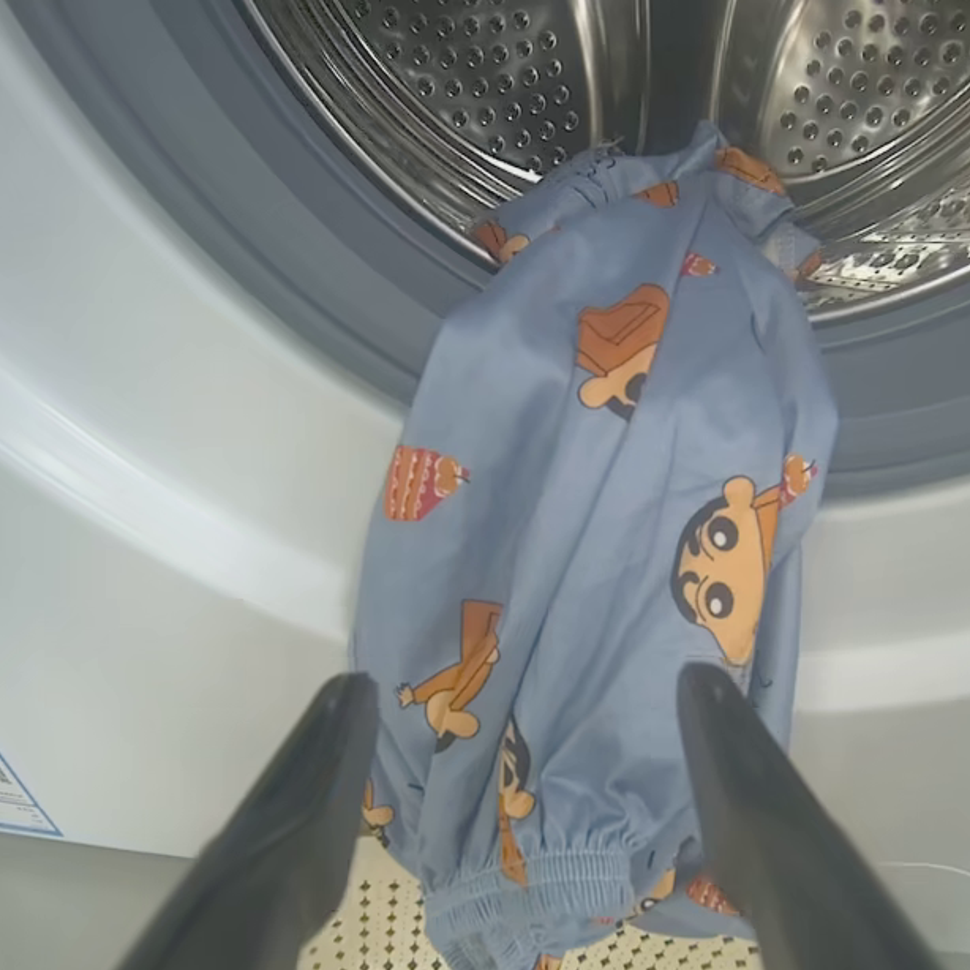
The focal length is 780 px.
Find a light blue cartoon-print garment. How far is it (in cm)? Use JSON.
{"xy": [602, 492], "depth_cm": 19.3}
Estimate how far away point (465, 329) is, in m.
0.195
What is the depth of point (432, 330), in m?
0.198
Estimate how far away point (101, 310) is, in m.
0.196
